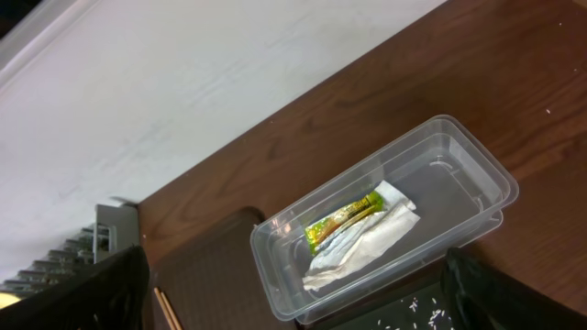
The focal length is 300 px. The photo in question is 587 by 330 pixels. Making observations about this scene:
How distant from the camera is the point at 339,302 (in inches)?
16.89

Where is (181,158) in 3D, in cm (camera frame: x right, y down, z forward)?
(-24.1, -1.2, 65.3)

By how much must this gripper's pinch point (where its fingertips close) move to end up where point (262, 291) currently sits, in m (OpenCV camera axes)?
(-0.046, 0.177, 0.398)

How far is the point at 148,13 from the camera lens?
419mm

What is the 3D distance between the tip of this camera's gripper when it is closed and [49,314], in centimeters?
6.0

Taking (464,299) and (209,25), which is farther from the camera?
(209,25)

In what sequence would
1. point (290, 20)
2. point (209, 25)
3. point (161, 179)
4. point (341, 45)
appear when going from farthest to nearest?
point (161, 179) → point (341, 45) → point (290, 20) → point (209, 25)

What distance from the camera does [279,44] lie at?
0.518m

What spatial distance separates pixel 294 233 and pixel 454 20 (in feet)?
1.550

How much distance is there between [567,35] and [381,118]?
28.6 cm

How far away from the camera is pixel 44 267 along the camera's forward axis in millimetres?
671

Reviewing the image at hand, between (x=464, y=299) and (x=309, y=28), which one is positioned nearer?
(x=464, y=299)

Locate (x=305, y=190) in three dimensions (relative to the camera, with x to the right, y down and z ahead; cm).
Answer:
(2.7, 4.7, 53.3)

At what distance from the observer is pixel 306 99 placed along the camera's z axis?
615mm

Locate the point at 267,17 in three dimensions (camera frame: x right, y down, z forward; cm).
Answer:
(-3.8, -23.4, 47.5)

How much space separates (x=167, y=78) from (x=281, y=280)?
37.6 centimetres

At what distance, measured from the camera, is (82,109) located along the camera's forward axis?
49.6 centimetres

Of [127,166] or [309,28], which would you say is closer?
[309,28]

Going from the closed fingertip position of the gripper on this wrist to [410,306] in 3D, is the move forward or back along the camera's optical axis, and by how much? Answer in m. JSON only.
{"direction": "forward", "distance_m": 0.294}

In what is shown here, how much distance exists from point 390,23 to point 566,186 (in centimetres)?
38.2

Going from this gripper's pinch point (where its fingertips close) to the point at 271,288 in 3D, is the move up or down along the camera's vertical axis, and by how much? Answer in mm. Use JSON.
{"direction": "down", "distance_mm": 127}

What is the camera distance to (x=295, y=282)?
1.518 ft

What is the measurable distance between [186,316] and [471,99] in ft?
2.011

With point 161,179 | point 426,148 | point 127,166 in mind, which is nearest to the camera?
point 426,148

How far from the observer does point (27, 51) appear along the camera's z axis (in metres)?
0.413

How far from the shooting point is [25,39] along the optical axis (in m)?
0.409

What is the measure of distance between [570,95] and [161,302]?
75.1cm
